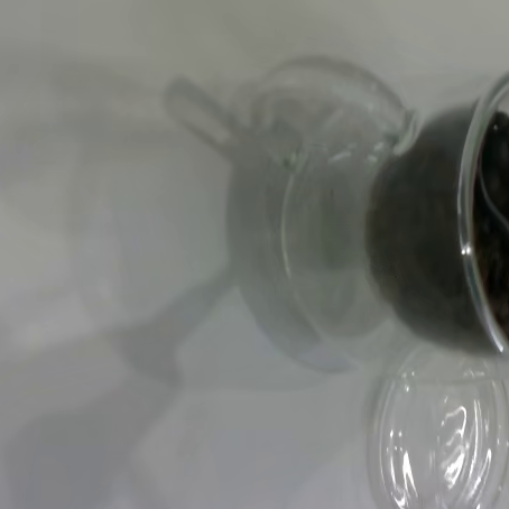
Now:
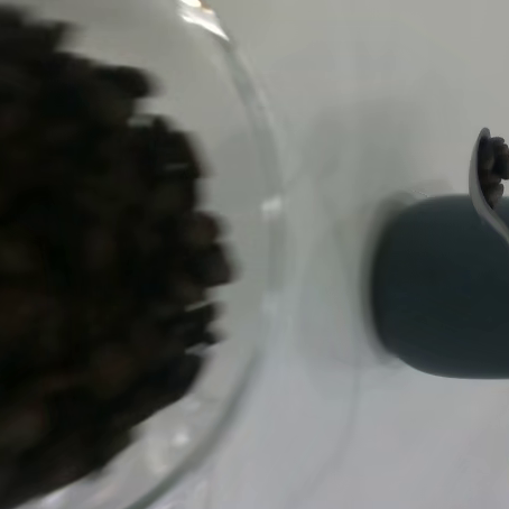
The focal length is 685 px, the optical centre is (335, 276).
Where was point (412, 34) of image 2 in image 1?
out of view
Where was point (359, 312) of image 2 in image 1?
out of view
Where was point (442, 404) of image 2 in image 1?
out of view
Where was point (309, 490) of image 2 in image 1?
out of view
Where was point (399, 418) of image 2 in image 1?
out of view
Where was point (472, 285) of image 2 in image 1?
out of view
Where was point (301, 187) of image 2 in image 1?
out of view
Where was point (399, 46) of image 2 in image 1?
out of view
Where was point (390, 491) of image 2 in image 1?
out of view
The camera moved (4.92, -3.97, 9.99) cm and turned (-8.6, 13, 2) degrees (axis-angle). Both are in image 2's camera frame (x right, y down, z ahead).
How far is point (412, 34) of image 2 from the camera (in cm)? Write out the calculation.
Same point in image 1: out of view, so can't triangulate
Depth ~ 38.1 cm
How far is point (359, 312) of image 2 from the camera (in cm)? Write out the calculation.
Same point in image 1: out of view, so can't triangulate
Depth ~ 33.6 cm
